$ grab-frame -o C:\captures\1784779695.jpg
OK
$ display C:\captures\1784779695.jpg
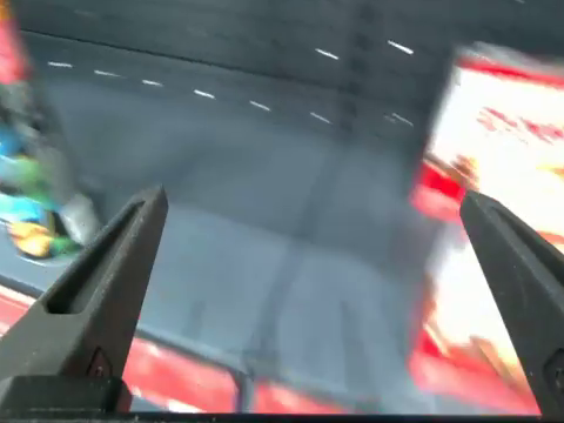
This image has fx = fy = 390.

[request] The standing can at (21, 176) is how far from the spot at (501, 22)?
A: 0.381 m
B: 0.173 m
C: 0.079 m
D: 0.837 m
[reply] A
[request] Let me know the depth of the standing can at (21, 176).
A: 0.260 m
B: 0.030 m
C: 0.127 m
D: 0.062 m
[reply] A
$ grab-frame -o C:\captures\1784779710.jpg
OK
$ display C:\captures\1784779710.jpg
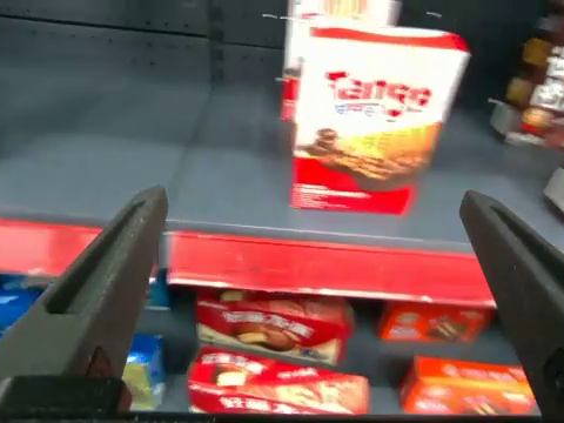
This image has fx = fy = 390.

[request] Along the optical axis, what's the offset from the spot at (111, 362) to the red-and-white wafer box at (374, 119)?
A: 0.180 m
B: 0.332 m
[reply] A
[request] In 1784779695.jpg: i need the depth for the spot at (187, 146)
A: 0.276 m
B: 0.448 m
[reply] B
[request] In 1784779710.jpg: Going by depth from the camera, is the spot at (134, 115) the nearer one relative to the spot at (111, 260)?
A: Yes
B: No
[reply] B
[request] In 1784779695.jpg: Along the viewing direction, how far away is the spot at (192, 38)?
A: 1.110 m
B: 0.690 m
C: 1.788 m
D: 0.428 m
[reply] D
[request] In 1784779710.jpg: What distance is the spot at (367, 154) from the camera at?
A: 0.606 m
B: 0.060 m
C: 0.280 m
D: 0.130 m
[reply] C
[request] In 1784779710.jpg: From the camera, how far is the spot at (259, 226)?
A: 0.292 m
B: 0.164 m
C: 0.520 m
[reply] A
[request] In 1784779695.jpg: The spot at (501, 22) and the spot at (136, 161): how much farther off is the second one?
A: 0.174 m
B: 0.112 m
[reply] B
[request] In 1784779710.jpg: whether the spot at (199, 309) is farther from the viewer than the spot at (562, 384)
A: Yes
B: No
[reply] A
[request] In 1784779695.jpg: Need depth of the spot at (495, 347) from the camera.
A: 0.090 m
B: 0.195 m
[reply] B
